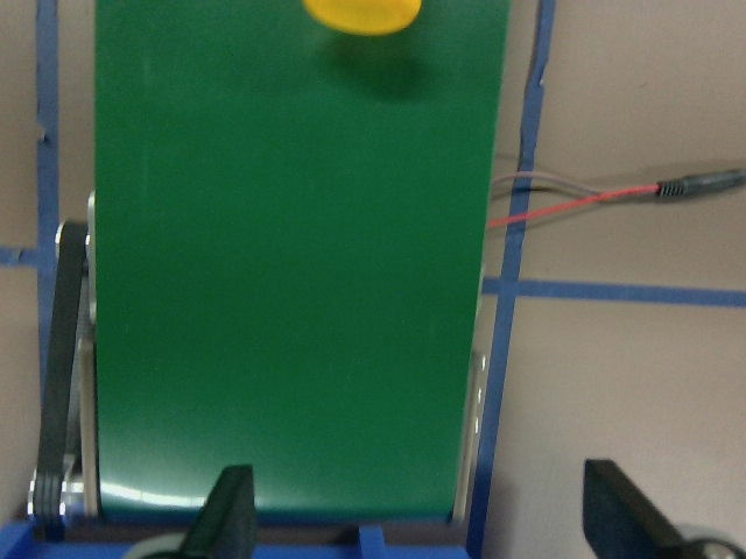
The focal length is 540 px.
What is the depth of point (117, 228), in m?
0.20
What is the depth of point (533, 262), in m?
0.29
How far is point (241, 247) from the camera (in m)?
0.21
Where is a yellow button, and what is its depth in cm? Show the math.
Position in the image: (364, 23)
Endpoints: (315, 18), (415, 18)
Apparent span = 415 - 315 = 100 px
Actual span ~ 3.4 cm
Distance = focal length * actual span / apparent span = 540 * 3.4 / 100 = 18.4 cm
